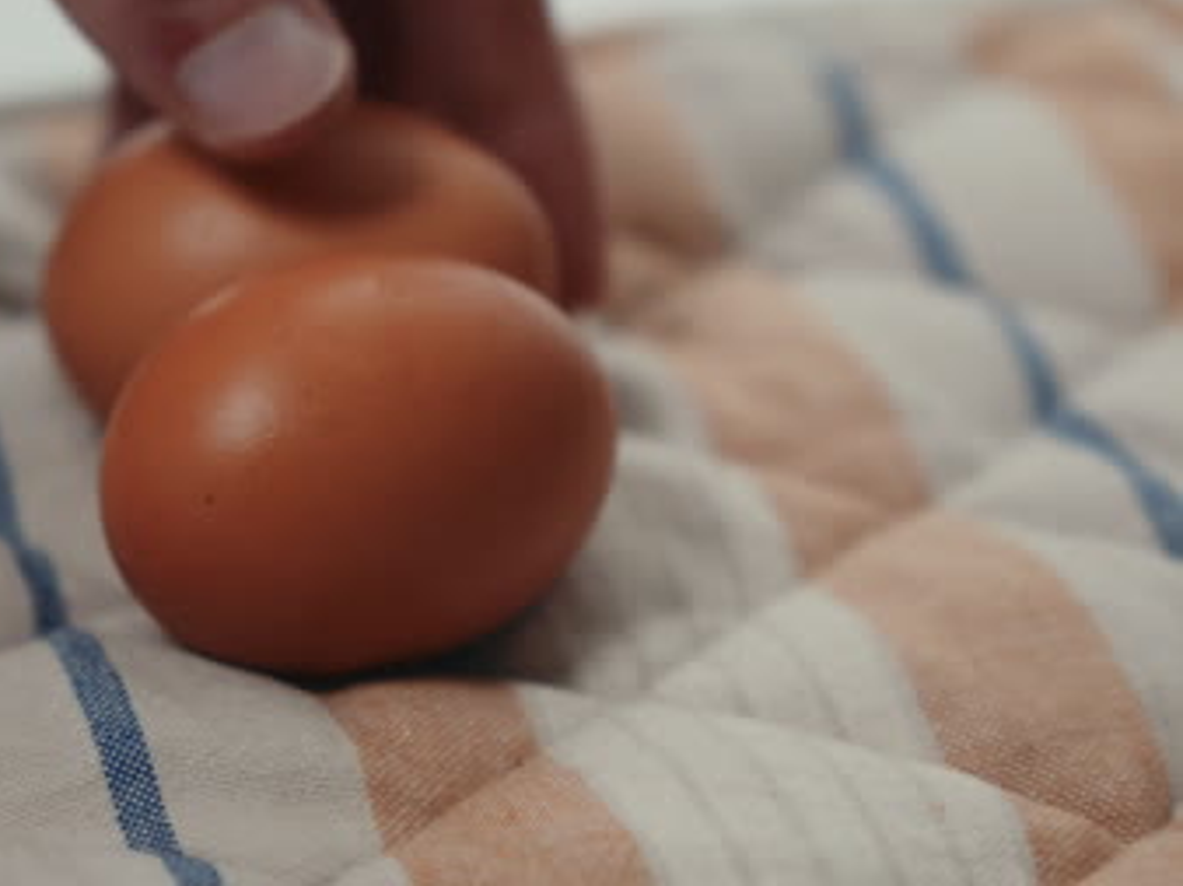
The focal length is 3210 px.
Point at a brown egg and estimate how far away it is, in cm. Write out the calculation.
Pixel: (355, 464)
Opposite edges: (106, 530), (607, 397)
Apparent size = √((607 − 106)² + (530 − 397)²) = 518 px
True size ≈ 5.3 cm
Depth = focal length × true size / apparent size = 3210 × 5.3 / 518 = 32.8 cm
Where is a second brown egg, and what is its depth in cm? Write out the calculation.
Pixel: (271, 225)
Opposite edges: (47, 278), (512, 176)
Apparent size = √((512 − 47)² + (278 − 176)²) = 476 px
True size ≈ 5.4 cm
Depth = focal length × true size / apparent size = 3210 × 5.4 / 476 = 36.4 cm
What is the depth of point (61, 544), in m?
0.365
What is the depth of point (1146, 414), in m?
0.390
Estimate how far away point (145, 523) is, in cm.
33.1
